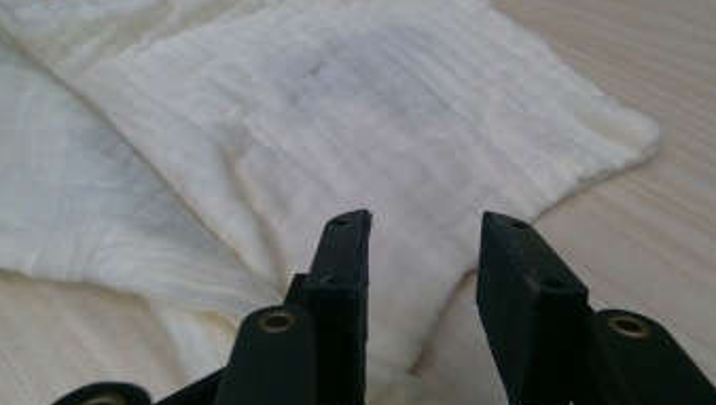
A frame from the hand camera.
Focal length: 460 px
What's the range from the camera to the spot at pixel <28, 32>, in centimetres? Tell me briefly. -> The spot at pixel <28, 32> appears at a camera distance of 22.1 centimetres.
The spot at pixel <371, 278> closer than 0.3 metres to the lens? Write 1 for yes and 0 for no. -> 1
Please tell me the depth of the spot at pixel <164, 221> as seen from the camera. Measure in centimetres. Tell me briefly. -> The spot at pixel <164, 221> has a depth from the camera of 15.9 centimetres.
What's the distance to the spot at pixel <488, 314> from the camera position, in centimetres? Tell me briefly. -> From the viewpoint of this photo, the spot at pixel <488, 314> is 8.9 centimetres away.
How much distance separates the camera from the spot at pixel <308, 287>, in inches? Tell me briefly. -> The distance from the camera to the spot at pixel <308, 287> is 2.8 inches.
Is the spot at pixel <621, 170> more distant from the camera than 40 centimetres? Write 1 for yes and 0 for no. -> 0
